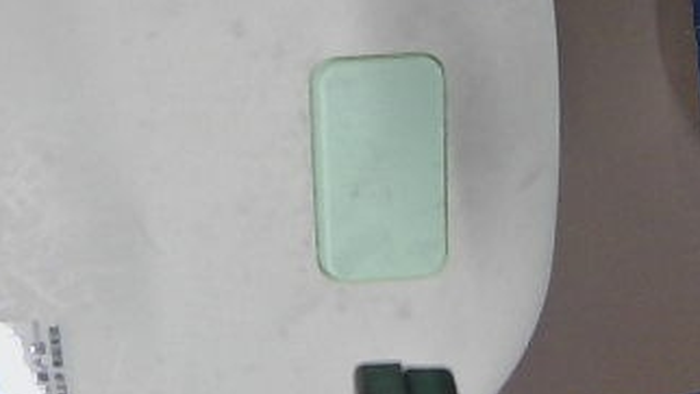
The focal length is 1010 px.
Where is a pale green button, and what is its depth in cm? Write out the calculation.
Position in the image: (375, 105)
Endpoints: (377, 57), (380, 279)
Apparent size = sqrt((380 - 377)^2 + (279 - 57)^2) = 222 px
True size: about 4.4 cm
Depth = focal length * true size / apparent size = 1010 * 4.4 / 222 = 20.0 cm
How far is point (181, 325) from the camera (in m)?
0.199
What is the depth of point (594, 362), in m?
0.406
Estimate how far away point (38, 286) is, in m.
0.197
